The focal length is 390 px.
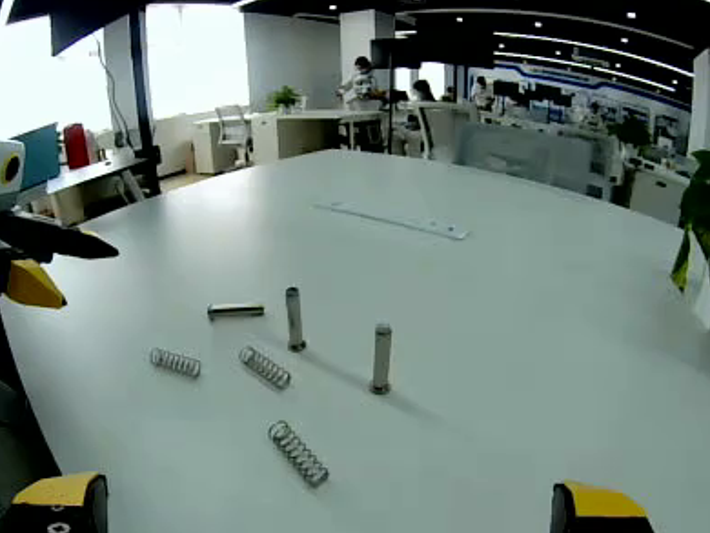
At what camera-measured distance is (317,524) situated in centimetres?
18.4

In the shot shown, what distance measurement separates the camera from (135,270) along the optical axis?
0.479 m

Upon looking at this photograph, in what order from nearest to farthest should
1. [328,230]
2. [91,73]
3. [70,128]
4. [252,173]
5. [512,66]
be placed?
[328,230], [252,173], [70,128], [91,73], [512,66]

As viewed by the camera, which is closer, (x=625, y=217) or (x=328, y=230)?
(x=328, y=230)

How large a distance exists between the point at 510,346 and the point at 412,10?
5926 mm

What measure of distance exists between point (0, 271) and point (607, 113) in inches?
259.80

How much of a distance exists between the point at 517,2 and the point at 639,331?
5611mm

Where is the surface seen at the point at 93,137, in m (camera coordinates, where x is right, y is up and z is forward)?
(-1.854, 0.996, 2.226)

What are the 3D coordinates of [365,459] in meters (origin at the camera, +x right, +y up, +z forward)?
(0.008, -0.125, 0.229)

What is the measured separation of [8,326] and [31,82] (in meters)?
4.332

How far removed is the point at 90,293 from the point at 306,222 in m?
0.358

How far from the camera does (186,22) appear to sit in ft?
12.942

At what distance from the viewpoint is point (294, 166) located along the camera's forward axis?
1.095m

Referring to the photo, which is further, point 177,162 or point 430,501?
point 177,162

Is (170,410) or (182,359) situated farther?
(182,359)

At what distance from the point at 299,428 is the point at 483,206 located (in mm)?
633

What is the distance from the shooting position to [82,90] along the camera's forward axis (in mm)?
3186

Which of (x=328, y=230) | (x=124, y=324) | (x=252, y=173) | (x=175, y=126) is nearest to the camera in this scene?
(x=124, y=324)

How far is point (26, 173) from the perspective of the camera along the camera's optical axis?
1.593 m

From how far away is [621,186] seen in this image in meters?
2.236

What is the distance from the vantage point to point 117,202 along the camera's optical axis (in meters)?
2.570

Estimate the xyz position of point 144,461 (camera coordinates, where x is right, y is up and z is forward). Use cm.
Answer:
(-14.2, -13.2, 21.1)

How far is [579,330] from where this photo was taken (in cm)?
36.6
